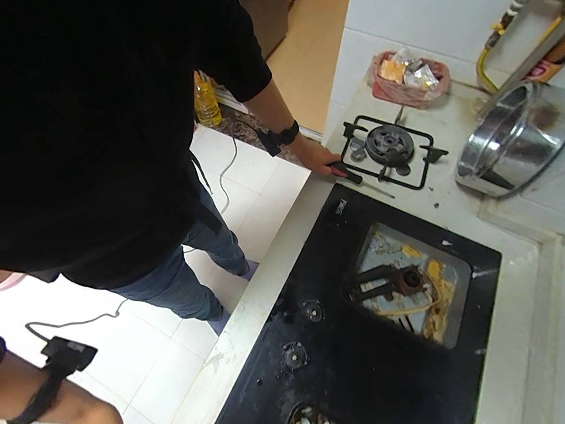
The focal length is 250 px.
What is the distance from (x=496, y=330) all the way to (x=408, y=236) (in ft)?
0.808

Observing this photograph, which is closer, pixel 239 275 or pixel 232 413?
pixel 232 413

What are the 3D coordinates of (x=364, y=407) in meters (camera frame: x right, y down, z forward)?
(0.154, 0.366, 0.477)

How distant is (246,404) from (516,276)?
25.20 inches

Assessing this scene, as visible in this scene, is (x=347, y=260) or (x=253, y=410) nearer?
(x=253, y=410)

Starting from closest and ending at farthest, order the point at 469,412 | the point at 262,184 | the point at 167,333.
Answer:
the point at 469,412 < the point at 167,333 < the point at 262,184

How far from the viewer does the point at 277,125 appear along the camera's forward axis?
550mm

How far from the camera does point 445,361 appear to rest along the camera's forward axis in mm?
497

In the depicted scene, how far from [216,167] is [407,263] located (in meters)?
1.189

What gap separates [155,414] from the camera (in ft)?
3.405

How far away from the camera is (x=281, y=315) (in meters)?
0.550

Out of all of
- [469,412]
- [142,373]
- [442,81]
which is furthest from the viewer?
[142,373]

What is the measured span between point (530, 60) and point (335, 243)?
0.716 meters

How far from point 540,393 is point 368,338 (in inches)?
11.78

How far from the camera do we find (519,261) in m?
0.588

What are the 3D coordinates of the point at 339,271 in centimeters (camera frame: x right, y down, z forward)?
(13.6, 13.9, 59.7)

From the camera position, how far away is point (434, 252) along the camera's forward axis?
63.2cm

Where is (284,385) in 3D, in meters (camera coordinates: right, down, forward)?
(0.005, 0.342, 0.500)

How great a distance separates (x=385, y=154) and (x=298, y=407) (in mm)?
620

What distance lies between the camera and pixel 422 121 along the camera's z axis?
0.804 meters

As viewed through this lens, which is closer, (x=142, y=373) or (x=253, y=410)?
(x=253, y=410)

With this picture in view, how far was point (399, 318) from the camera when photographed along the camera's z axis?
59.8cm

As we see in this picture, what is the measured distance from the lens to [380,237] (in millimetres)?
681
